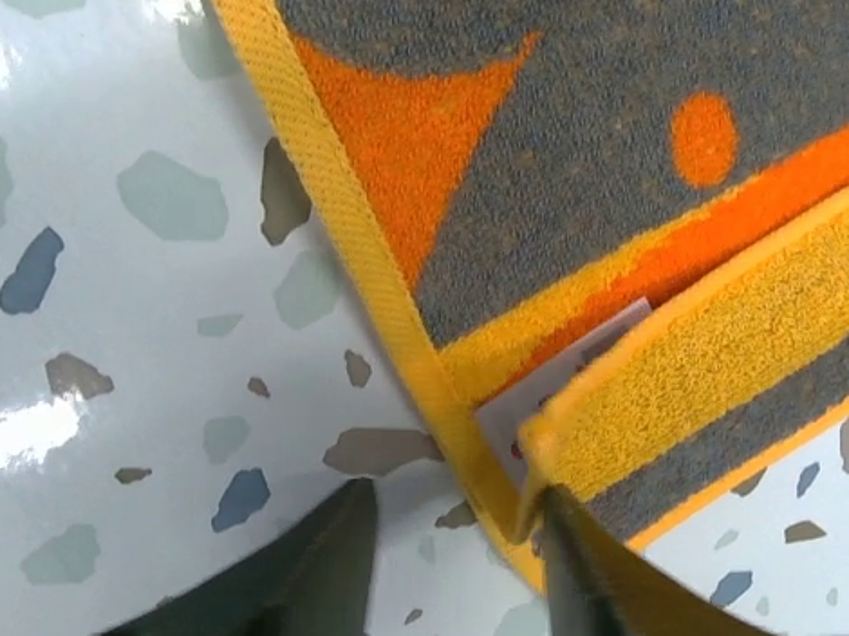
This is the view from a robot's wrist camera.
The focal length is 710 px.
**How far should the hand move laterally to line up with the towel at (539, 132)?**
Just about 1.7 cm to the right.

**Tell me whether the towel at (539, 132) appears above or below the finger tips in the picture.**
In the picture, the towel at (539, 132) is above the finger tips.

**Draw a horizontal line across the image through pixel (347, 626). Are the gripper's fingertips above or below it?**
The gripper's fingertips appear above pixel (347, 626) in the image.

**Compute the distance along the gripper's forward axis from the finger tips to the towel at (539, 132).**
I'd say 4.8 cm.

